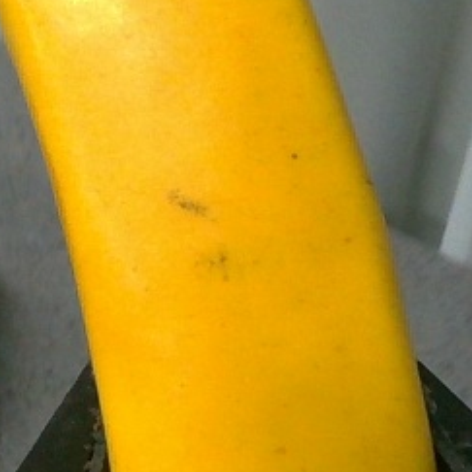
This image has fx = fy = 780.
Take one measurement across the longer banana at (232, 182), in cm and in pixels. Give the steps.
Actual span ≈ 3.0 cm
Edges: (62, 217), (359, 156)
Apparent span = √((359 − 62)² + (217 − 156)²) = 303 px
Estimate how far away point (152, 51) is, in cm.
7.4
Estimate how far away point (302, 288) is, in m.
0.070
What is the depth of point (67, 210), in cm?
7.8
